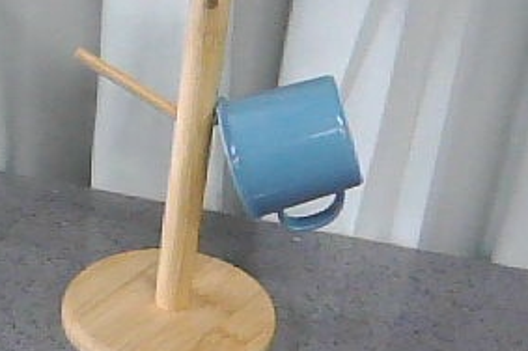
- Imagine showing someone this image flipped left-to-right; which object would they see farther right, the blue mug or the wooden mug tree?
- The wooden mug tree
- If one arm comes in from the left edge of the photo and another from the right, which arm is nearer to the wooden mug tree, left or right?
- Left
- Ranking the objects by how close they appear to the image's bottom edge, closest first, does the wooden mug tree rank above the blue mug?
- Yes
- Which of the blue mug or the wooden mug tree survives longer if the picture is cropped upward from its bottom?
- The blue mug
